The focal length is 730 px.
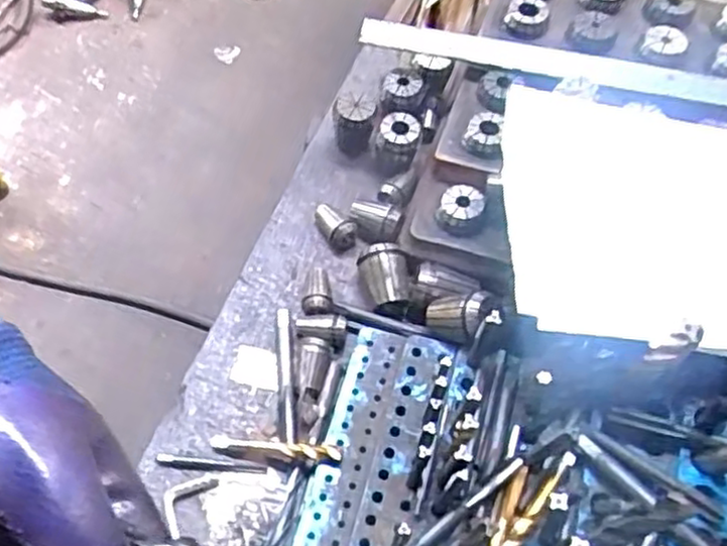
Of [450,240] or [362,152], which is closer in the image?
[450,240]

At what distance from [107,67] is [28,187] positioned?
0.348 meters

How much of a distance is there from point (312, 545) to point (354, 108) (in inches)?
11.42

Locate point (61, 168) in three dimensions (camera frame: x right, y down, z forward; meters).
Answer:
(-0.639, -0.223, 1.503)

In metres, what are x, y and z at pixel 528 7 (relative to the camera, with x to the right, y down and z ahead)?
(0.111, -0.179, 0.518)

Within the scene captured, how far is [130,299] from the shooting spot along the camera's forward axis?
136.0cm

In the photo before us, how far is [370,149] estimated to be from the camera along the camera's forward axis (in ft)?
1.781

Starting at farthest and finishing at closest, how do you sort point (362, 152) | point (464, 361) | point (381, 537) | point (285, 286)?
point (362, 152)
point (285, 286)
point (464, 361)
point (381, 537)

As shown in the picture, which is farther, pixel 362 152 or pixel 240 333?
pixel 362 152

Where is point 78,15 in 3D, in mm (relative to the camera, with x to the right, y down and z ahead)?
(-668, -603, 1677)

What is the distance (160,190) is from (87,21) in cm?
51.7

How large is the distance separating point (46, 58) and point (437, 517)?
1.615 metres

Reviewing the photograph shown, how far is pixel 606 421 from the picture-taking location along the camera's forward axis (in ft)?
1.330

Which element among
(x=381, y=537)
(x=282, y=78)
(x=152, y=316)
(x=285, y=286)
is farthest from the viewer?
(x=282, y=78)

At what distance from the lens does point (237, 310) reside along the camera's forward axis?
48.2 cm

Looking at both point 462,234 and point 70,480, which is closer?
point 70,480

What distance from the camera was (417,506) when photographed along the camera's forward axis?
1.304 feet

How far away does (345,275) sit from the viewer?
19.61 inches

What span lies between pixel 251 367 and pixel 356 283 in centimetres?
9.1

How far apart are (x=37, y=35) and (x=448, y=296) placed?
5.198ft

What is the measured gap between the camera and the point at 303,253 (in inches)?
19.95

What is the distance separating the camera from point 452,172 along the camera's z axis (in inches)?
19.43

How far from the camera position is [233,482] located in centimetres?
42.5
